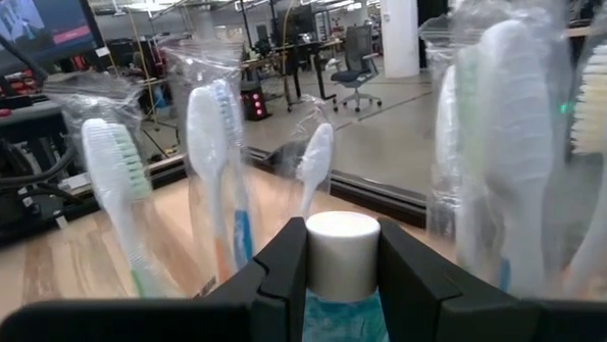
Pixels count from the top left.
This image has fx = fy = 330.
Operator: I want to know how far the spot at 91,226 is from the camera. (Unit: millimeters) Roughly is fine.
Robot: 501
Operator: Compute the depth of the teal tube at pixel 340,282 in camera coordinates. (Unit: millimeters) Roughly is fine.
Robot: 90
Operator: Depth check: which is nearer the camera, the spot at 61,96 or the spot at 258,141?
Robot: spot at 61,96
Operator: Tell me how far it is between the spot at 444,278 and the teal tube at pixel 340,282. (Unit: millimeters) Roughly is fine.
Robot: 33
Operator: Of the two, the spot at 387,145 and the spot at 444,278, which is closest to the camera?
Robot: spot at 444,278
Operator: Would you say the spot at 340,138 is behind the spot at 104,168, depth-wise, from the camera's view? Answer yes or no.
Robot: Yes
Operator: Estimate how far the spot at 61,96 lies from the spot at 258,141 in the physical scene. (Unit: millimeters) Roughly is fine.
Robot: 3879
